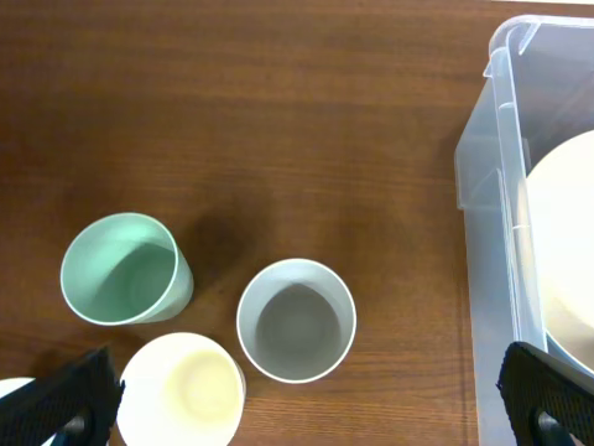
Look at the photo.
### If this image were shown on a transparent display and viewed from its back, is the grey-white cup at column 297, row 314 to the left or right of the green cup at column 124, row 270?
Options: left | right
left

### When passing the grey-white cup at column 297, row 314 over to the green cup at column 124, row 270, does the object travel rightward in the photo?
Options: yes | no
no

